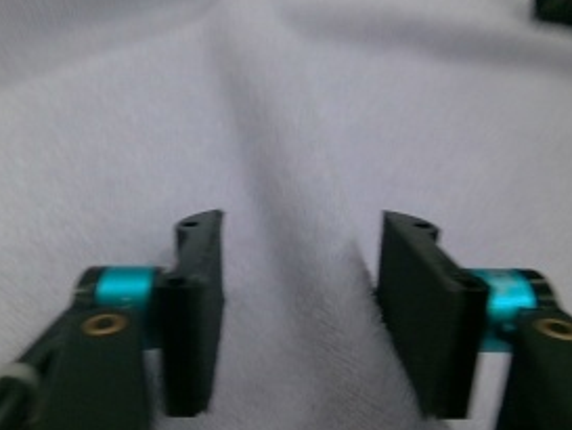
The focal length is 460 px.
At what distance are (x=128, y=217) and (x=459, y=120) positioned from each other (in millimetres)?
139

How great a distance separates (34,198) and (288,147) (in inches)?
2.65

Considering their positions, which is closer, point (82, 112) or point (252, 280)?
point (252, 280)

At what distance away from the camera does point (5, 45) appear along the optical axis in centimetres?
12.1

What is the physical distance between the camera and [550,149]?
19.0 centimetres

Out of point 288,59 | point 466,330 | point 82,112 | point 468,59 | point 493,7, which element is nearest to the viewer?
point 466,330

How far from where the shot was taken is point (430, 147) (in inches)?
6.77

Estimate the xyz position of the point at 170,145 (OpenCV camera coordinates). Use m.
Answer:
(-0.033, -0.020, 0.128)

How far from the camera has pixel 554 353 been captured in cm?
6.5

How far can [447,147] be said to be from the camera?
0.571ft

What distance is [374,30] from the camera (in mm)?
199

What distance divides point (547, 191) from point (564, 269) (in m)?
0.04

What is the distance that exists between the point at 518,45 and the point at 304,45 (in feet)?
0.37

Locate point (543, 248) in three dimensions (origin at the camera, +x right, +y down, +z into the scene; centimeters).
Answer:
(8.5, 1.1, 15.5)

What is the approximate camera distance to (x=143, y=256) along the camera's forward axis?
0.10 meters

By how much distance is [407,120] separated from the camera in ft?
0.58

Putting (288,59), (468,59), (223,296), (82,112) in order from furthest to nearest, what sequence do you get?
1. (468,59)
2. (288,59)
3. (82,112)
4. (223,296)

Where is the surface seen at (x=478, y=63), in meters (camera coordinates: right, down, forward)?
(0.087, -0.068, 0.213)

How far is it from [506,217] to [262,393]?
4.44 inches

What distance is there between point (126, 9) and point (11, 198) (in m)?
0.09

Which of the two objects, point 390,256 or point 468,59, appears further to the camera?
point 468,59

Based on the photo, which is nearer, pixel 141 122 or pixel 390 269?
pixel 390 269

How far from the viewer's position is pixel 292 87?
0.15 m
